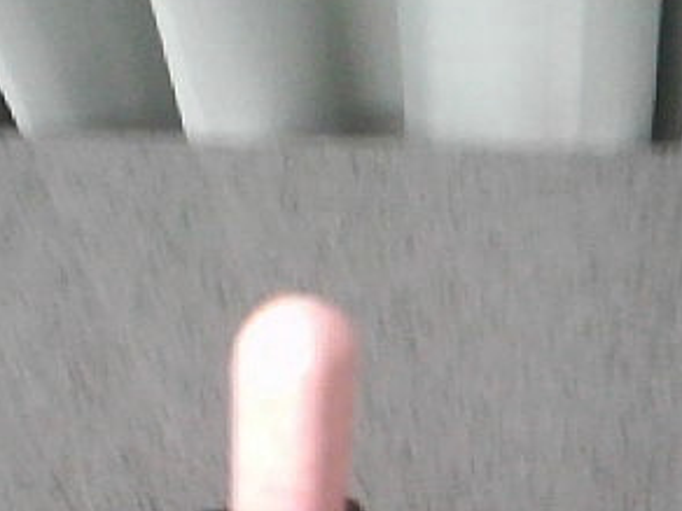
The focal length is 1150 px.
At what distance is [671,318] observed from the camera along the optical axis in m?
0.385

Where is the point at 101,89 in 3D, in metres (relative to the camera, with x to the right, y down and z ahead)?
(-0.106, -0.074, 0.507)

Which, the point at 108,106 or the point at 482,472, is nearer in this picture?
the point at 482,472

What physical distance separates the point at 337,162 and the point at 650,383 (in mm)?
152

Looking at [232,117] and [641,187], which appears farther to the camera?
[232,117]

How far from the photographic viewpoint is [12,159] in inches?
18.97

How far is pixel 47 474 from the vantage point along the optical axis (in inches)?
14.75

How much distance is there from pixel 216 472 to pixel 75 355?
7.6 centimetres

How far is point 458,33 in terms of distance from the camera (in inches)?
16.93

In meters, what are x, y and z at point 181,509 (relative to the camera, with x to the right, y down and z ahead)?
(-0.051, 0.081, 0.360)

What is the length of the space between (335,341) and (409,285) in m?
0.332

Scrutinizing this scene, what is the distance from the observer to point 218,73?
45.5 centimetres

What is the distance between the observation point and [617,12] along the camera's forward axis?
399 millimetres

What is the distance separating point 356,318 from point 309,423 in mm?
325

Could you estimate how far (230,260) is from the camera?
0.429 m

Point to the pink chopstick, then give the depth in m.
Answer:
(295, 449), 0.079 m

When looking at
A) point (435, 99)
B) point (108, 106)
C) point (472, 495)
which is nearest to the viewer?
point (472, 495)

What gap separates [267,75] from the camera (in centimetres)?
46.3
